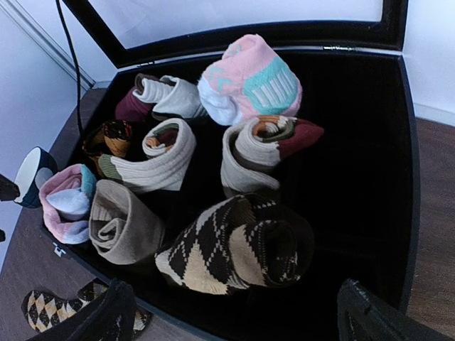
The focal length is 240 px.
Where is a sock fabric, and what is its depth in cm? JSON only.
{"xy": [163, 172], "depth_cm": 18.7}
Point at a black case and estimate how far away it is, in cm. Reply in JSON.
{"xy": [352, 184], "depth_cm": 16.5}
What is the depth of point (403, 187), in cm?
12.5
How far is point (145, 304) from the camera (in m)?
0.142
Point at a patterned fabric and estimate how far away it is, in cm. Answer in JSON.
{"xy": [45, 310], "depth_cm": 24.3}
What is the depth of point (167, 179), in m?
0.196
